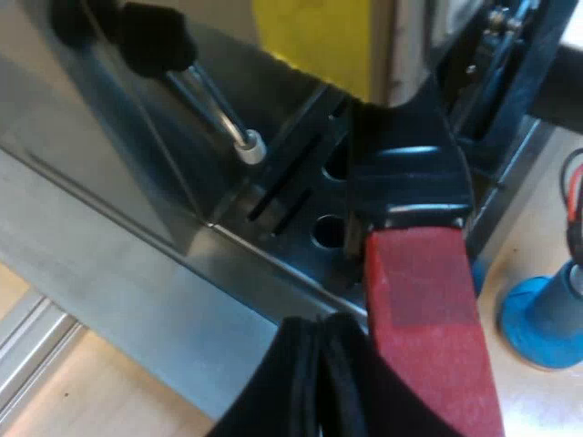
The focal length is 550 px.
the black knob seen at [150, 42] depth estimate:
182 mm
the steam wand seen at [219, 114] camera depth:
241 mm
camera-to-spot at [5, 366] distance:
297 mm
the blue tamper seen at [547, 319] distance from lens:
272 mm
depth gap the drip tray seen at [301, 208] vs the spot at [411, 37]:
200 mm
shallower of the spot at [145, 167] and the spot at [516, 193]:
the spot at [145, 167]
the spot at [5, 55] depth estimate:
208 mm
